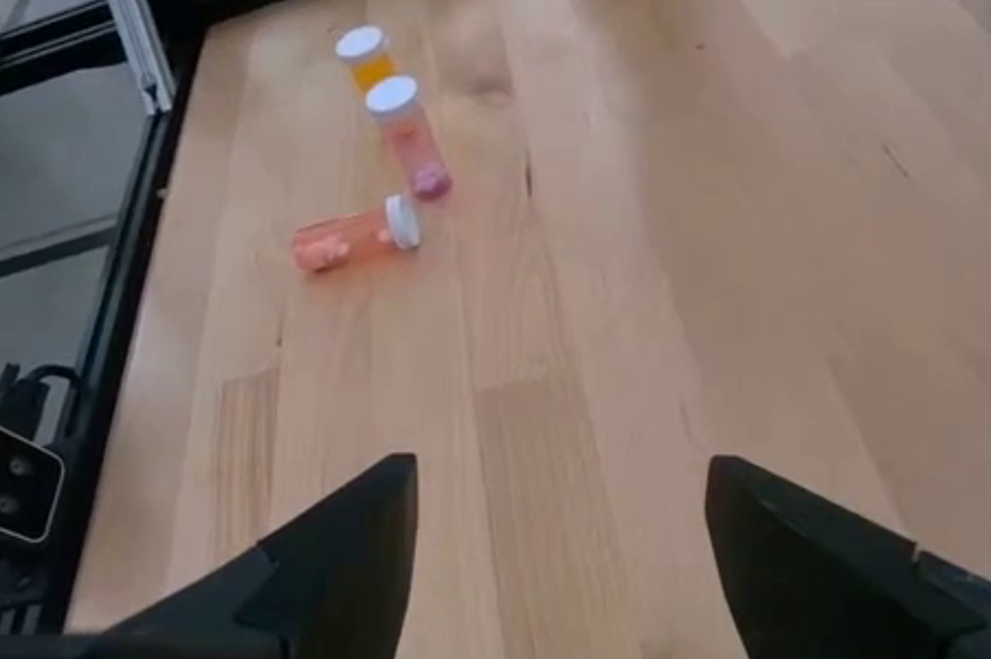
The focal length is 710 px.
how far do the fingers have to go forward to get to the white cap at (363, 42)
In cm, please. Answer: 31.7
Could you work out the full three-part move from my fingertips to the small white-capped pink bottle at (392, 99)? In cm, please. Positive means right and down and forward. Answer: -6.5, -5.3, 26.8
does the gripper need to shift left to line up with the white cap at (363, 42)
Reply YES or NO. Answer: YES
